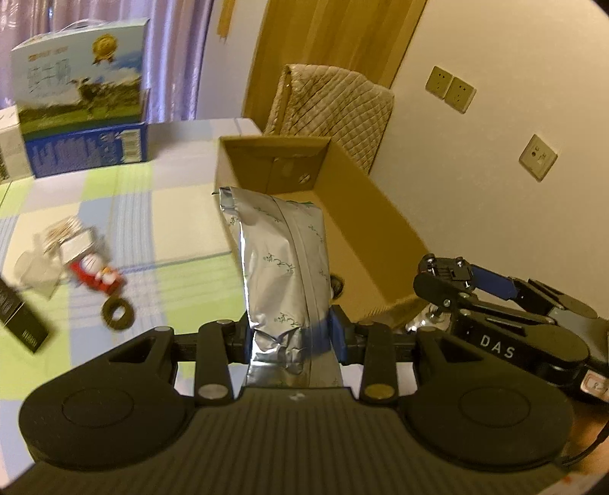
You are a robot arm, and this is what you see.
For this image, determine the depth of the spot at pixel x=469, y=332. Around 4.9 inches.
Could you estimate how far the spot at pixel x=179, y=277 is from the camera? That's 15.0 inches.
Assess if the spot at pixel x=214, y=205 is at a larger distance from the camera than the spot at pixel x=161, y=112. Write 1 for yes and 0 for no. 0
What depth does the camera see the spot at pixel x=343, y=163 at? It's roughly 19.1 inches from the lens.
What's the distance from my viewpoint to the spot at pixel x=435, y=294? About 7.2 inches.
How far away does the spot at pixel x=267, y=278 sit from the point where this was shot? I'd estimate 4.9 inches.
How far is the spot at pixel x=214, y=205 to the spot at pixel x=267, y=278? I'd say 15.8 inches.
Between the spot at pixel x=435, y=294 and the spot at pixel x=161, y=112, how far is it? Estimated: 62.9 inches.
